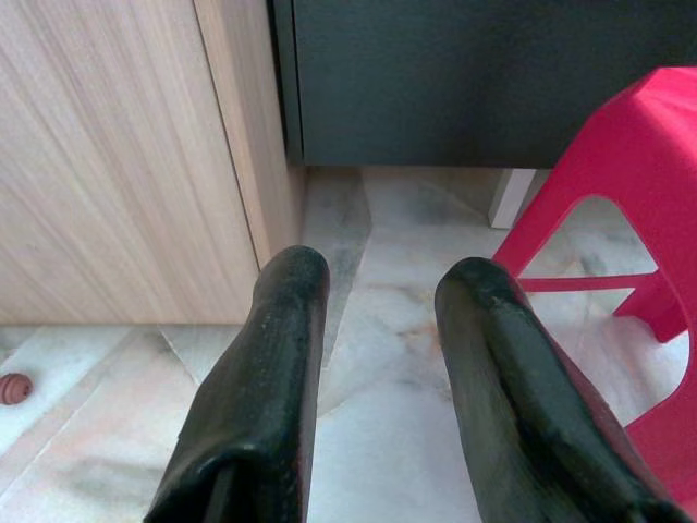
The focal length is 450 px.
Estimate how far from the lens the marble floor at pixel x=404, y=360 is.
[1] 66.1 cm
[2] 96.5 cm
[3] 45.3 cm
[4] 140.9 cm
[1] 66.1 cm
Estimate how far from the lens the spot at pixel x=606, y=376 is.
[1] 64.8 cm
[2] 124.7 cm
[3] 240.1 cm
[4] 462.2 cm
[1] 64.8 cm
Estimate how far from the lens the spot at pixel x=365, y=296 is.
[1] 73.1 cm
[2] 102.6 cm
[1] 73.1 cm
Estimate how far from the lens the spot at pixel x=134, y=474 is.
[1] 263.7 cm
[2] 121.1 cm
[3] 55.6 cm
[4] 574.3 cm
[3] 55.6 cm
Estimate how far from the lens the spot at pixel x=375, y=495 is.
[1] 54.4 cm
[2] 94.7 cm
[1] 54.4 cm
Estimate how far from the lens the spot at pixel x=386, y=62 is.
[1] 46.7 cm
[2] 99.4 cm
[1] 46.7 cm
